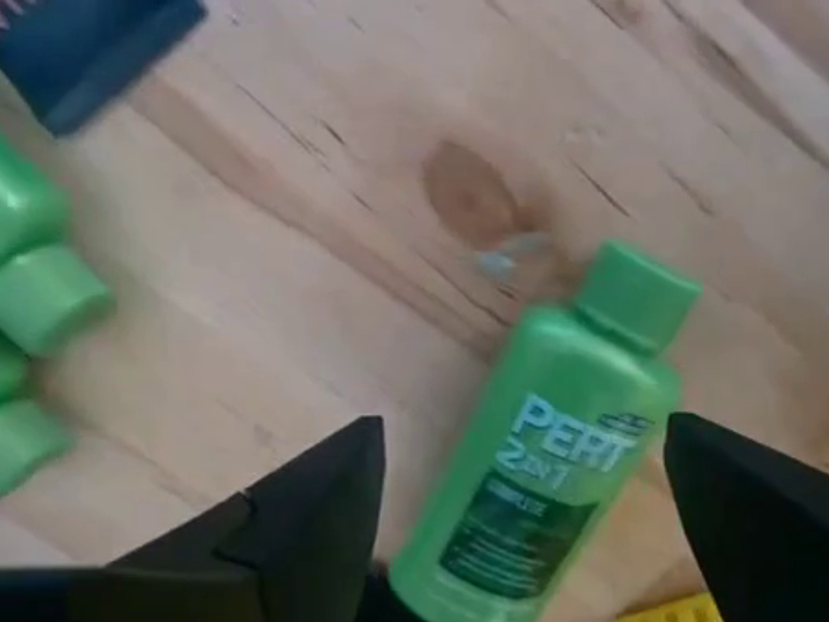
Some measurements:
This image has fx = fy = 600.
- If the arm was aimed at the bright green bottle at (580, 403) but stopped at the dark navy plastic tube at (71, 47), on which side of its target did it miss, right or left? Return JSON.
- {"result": "left"}
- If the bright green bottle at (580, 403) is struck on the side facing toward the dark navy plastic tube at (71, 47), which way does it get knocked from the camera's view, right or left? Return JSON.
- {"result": "right"}
